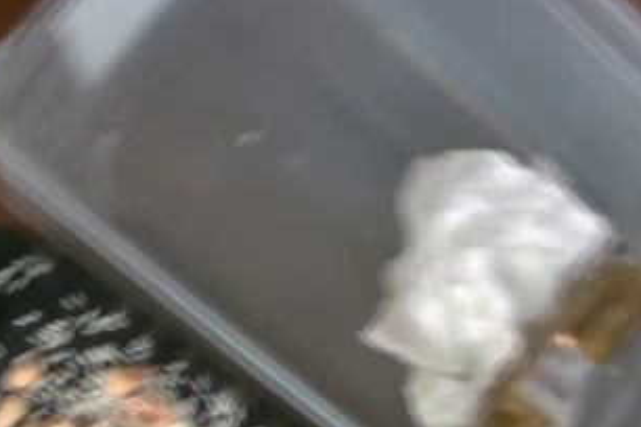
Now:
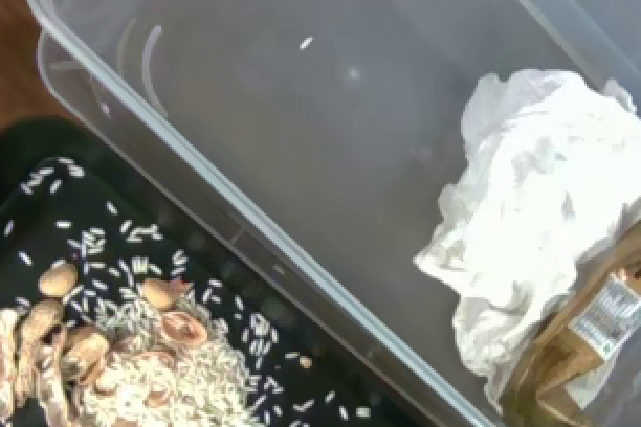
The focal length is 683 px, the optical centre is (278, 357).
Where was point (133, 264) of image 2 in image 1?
[97, 353]
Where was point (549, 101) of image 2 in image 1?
[476, 180]
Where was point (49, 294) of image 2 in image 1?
[14, 387]
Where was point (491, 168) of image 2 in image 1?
[429, 244]
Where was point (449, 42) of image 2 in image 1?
[386, 127]
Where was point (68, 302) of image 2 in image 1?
[33, 393]
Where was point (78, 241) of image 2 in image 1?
[42, 335]
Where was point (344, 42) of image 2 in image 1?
[287, 134]
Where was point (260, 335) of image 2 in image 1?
[225, 414]
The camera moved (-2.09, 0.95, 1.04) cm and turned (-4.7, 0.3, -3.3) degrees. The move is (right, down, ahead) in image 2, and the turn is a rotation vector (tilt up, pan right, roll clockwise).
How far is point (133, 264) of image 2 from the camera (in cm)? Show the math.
Match in image 1: (97, 353)
Lens distortion: small
Corrected for the turn = (97, 353) rotated by (4.7, -0.3, 3.3) degrees = (94, 286)
Parallax in x = 94 - 133 = -39 px
Pixels from centre = 94 - 278 = -184 px
Depth = (focal length × move right - pixels from centre × move ahead) / parallax = (683 × (-2.09) - (-184) × 1.04) / (-39) = (-1427.47 - (-191.36)) / (-39) = -1236.11 / (-39) = 31.7 cm
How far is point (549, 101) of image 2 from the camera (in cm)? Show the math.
Match in image 1: (476, 180)
Lens distortion: small
Corrected for the turn = (476, 180) rotated by (4.7, -0.3, 3.3) degrees = (489, 131)
Parallax in x = 489 - 549 = -60 px
Pixels from centre = 489 - 278 = 211 px
Depth = (focal length × move right - pixels from centre × move ahead) / parallax = (683 × (-2.09) - 211 × 1.04) / (-60) = (-1427.47 - 219.44) / (-60) = -1646.91 / (-60) = 27.4 cm
